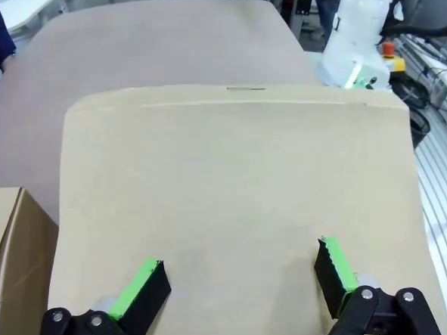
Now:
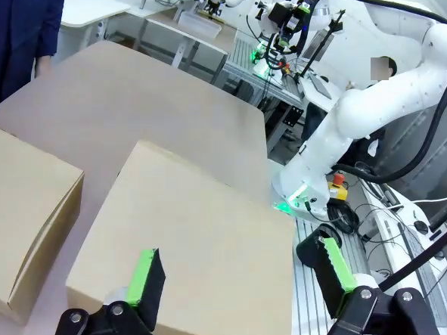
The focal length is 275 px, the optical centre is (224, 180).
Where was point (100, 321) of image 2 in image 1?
on the gripper
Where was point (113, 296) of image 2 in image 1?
on the gripper
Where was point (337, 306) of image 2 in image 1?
on the gripper
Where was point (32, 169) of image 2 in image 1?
out of view
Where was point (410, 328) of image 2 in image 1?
on the gripper
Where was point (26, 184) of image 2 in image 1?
out of view
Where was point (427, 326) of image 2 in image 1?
on the gripper
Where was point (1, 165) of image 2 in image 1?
out of view
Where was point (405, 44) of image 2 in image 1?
out of view
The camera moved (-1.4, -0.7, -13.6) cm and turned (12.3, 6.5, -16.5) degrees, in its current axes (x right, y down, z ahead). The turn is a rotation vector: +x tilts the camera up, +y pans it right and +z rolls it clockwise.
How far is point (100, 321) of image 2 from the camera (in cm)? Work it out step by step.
In image 1: it moves with the camera, so can't triangulate
Estimated depth ~ 8.8 cm
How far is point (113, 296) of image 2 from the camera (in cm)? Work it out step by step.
In image 1: it moves with the camera, so can't triangulate
Estimated depth ~ 10.1 cm
